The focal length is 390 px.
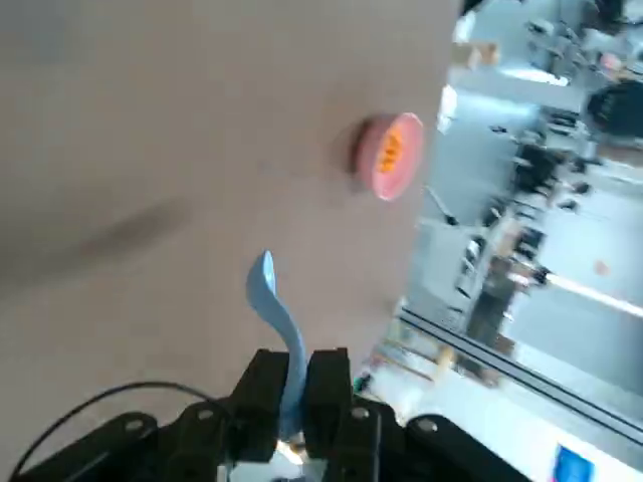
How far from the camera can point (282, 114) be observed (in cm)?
43.4

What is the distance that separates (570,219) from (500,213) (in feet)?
5.49

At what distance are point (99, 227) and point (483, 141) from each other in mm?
4714

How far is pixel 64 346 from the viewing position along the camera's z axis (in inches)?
12.69

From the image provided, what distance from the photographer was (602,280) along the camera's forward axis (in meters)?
6.12

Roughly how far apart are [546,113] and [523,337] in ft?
14.10

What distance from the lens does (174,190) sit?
35.3 centimetres

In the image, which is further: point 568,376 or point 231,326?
point 568,376

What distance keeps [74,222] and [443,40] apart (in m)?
0.68

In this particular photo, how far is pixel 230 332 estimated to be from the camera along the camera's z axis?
0.51 meters

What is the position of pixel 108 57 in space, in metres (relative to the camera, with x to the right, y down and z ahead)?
(-0.150, -0.130, 0.267)

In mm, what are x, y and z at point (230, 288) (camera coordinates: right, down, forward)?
(-115, 53, 474)

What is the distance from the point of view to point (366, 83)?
54.8 cm

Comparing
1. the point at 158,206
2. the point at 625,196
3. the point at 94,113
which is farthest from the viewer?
the point at 625,196

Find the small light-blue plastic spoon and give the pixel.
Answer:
[278,313]

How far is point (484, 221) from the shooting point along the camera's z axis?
635.0cm

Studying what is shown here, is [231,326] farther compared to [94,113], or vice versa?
[231,326]

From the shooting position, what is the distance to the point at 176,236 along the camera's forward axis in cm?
37.5
